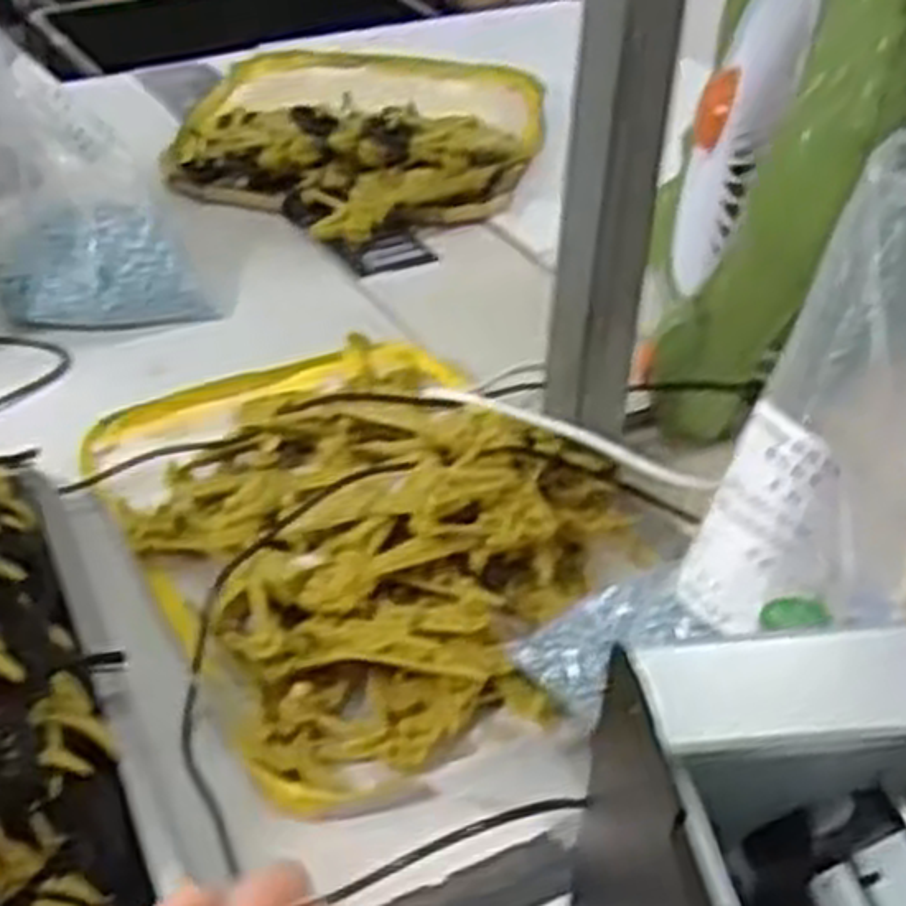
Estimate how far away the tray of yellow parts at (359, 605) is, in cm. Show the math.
Endpoints: (203, 383), (428, 794)
Physical size ≈ 20.8 cm
Size in pixels = √((428 − 203)² + (794 − 383)²) = 469 px
Focal length ≈ 1300 px
Depth = focal length × physical size / size in pixels = 1300 × 20.8 / 469 = 57.7 cm
